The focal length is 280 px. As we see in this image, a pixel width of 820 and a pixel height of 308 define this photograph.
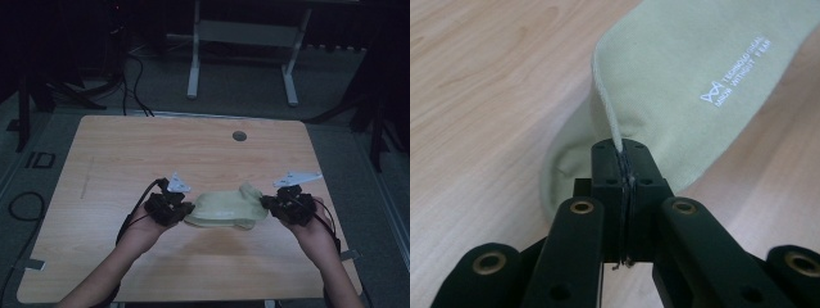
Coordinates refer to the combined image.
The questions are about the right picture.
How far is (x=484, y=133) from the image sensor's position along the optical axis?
0.21m

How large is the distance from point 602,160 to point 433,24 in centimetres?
26.6

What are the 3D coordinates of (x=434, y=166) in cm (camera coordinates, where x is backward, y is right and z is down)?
(-19.6, -13.5, 0.9)

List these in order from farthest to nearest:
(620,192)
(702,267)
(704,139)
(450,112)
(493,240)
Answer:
(450,112) > (493,240) > (704,139) > (620,192) > (702,267)

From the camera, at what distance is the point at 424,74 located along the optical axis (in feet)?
0.75

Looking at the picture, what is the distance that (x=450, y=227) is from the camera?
181 millimetres

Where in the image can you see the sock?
(678,83)

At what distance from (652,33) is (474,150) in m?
0.16

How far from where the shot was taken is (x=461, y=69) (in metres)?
0.23

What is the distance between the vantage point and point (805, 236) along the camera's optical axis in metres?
0.22

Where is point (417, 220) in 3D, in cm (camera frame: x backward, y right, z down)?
(-17.9, -13.7, 4.6)

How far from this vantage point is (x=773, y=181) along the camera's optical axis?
0.760 ft

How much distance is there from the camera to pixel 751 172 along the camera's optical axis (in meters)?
0.23

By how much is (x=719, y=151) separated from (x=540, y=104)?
0.16 meters

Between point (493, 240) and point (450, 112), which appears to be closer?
point (493, 240)

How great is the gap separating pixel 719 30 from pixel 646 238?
0.10 meters

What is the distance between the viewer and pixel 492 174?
200 mm

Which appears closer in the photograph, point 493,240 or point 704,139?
point 704,139
